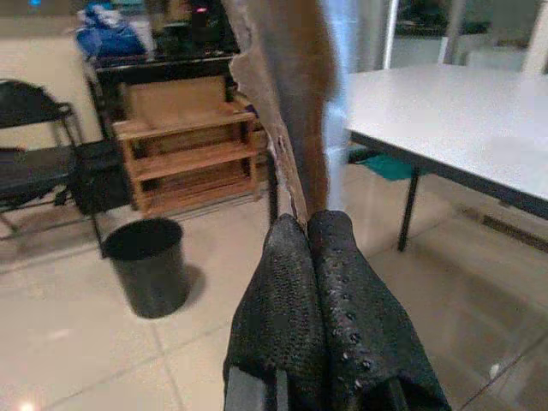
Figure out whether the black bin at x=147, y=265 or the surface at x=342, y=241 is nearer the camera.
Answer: The surface at x=342, y=241.
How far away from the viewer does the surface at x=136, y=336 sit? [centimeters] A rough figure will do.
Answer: 99 cm.
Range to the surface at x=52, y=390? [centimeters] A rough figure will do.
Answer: 86 cm.
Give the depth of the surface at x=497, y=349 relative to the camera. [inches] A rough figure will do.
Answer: 37 in.
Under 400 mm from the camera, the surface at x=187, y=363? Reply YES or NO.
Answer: NO.
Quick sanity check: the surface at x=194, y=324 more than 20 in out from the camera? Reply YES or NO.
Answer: YES.
